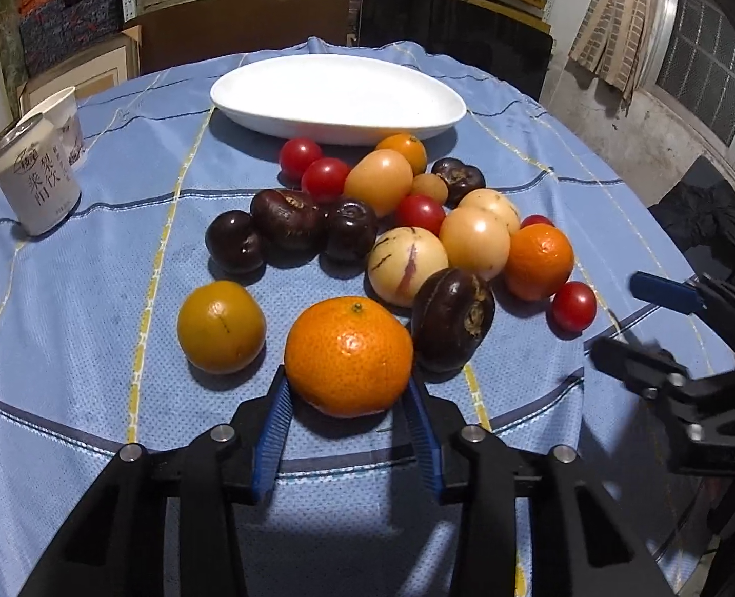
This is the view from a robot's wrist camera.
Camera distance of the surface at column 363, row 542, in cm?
9.5 centimeters from the camera.

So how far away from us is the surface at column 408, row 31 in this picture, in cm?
Roughly 90.4 centimeters from the viewpoint.

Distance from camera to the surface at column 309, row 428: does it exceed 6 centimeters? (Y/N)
Y.

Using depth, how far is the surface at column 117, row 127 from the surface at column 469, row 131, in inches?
Estimated: 16.3 inches.

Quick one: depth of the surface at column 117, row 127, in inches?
9.6 inches, roughly.

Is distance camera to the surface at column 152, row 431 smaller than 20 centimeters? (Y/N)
Y.

